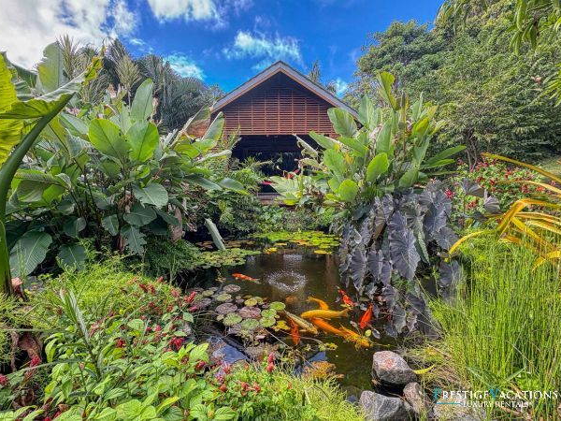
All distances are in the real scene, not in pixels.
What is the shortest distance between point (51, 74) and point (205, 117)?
2.12 meters

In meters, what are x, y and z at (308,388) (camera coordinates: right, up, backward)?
(0.13, -0.85, -1.31)

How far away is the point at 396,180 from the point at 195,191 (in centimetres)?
381

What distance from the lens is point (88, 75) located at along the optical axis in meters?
1.54

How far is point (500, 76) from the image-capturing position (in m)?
11.8

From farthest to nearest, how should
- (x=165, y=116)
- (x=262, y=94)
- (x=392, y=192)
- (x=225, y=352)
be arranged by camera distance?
(x=165, y=116), (x=262, y=94), (x=392, y=192), (x=225, y=352)

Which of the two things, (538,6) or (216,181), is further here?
(216,181)

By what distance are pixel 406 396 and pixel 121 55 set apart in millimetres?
20512

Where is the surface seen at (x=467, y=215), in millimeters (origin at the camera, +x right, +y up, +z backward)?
(1643, -44, -2419)

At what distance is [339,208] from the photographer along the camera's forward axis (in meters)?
3.39

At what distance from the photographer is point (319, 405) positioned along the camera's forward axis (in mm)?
1273

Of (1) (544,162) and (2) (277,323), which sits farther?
(1) (544,162)

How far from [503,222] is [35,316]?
2.99 metres

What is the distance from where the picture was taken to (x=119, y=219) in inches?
111

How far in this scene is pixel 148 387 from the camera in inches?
34.5

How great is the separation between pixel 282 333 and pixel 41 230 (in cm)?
240

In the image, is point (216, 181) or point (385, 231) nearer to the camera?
point (385, 231)

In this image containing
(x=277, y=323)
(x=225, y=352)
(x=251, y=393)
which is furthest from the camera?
(x=277, y=323)

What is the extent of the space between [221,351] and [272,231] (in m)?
5.27

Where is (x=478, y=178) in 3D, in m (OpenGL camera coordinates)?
(3.07, 0.50, -4.29)

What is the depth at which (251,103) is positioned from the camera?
1011 cm

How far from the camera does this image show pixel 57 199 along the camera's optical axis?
2604 mm

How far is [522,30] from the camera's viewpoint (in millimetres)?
2399
